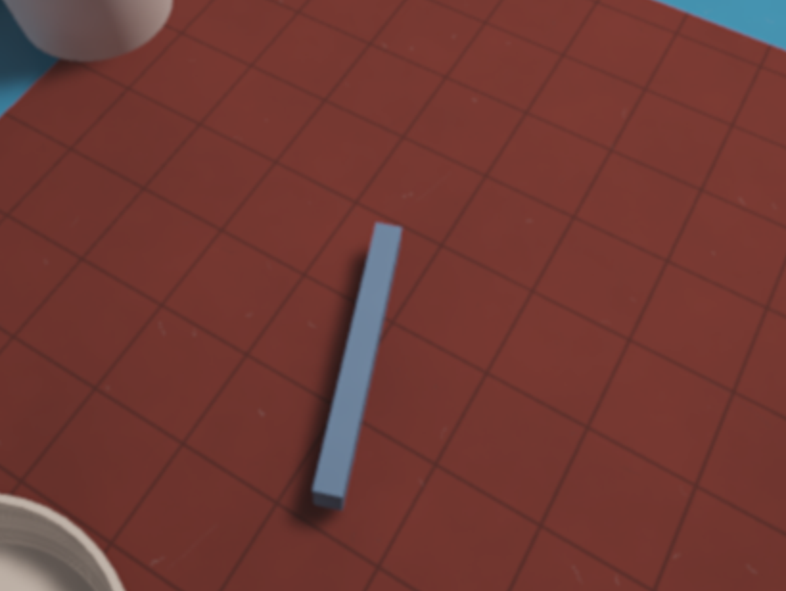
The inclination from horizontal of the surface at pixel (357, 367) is 1°.
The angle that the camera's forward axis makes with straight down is 28°.
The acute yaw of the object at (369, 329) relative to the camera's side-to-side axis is 79°.
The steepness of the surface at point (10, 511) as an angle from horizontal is 80°.
